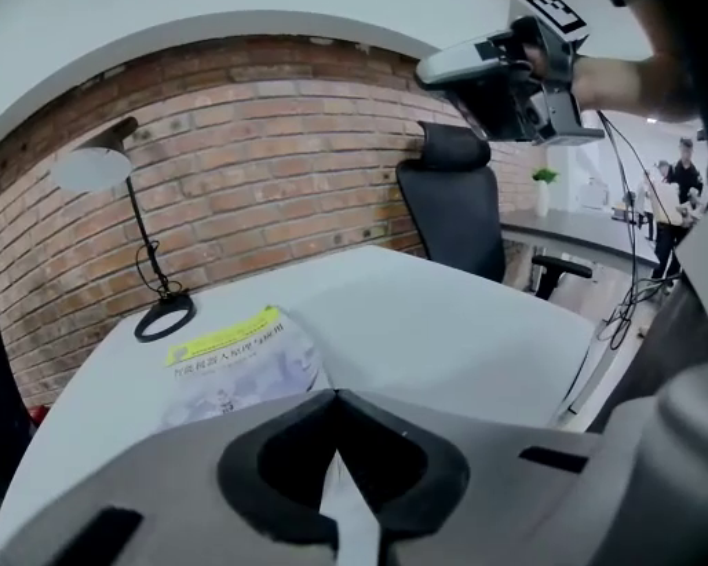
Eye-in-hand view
1. Give a pixel on the book, and its distance along the optical axis in centimeters.
column 238, row 358, 21.6 centimeters
2. Point to a black office chair, then give the depth in centimeters.
column 456, row 207, 67.8 centimeters
3. Estimate the distance from the camera to the point at column 284, row 126.
48.8 centimeters
4. Give an estimate of the distance between the point at column 430, row 311 and the point at column 229, row 284.
51.2 centimeters
